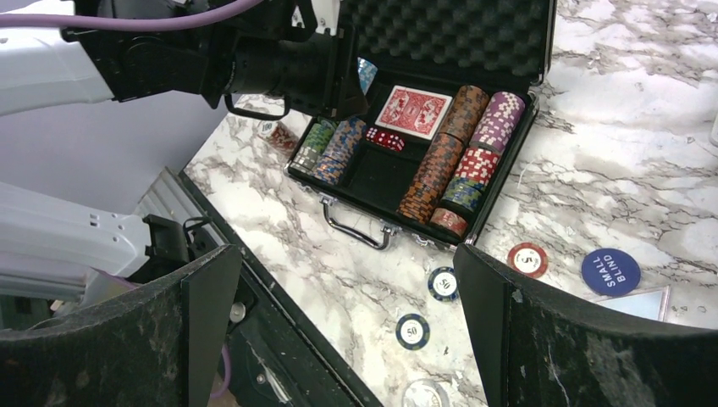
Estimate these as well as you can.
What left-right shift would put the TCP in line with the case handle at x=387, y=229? 37 mm right or so.
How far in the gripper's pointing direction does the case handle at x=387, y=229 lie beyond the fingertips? About 183 mm.
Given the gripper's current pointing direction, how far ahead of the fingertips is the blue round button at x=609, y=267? Close to 99 mm.
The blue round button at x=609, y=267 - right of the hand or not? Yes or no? yes
